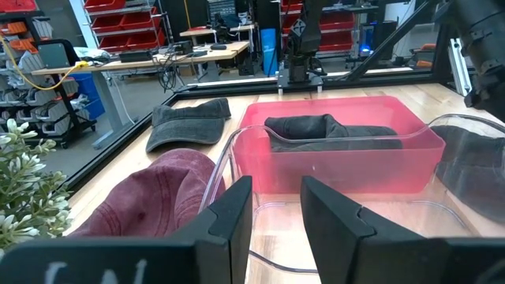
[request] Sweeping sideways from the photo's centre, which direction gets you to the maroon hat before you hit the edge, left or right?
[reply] left
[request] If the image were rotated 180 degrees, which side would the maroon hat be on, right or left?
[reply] right
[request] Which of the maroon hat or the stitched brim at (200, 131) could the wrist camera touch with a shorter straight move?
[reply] the maroon hat
